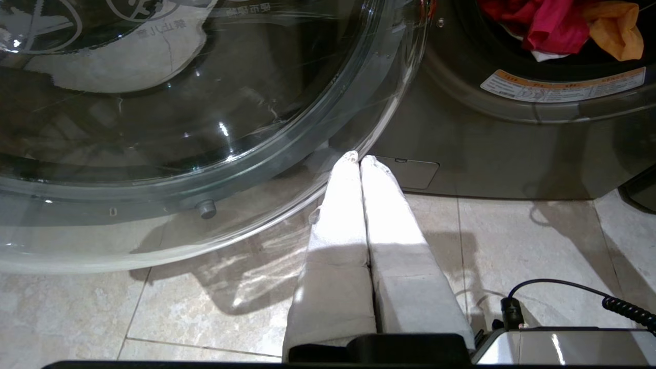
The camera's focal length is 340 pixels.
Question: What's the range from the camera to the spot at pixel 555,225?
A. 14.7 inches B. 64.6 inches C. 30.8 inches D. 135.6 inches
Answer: C

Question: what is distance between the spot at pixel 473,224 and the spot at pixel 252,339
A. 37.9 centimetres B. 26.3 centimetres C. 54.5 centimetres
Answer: C

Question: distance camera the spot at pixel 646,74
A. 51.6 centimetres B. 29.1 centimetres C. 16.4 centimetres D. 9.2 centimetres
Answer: A

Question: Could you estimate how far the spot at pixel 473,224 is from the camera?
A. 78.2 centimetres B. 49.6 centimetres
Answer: A

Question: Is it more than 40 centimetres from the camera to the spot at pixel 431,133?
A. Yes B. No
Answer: A

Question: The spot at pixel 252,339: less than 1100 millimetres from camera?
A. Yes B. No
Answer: A

